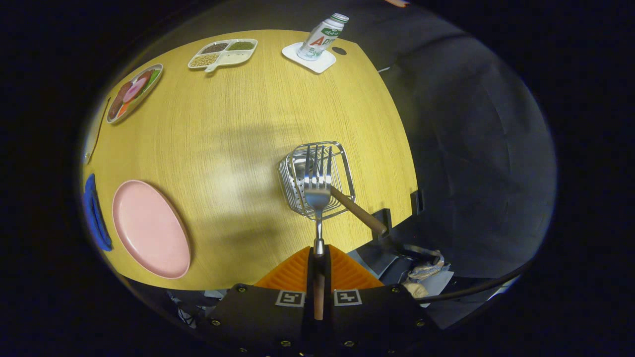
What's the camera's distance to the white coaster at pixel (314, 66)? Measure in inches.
12.5
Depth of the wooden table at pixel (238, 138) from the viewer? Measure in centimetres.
25.7
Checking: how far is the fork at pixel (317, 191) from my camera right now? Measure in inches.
5.7
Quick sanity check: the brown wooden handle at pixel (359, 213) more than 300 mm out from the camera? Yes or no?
No
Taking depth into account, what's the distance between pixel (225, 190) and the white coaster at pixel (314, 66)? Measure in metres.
0.405
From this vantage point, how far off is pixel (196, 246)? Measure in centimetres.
21.4
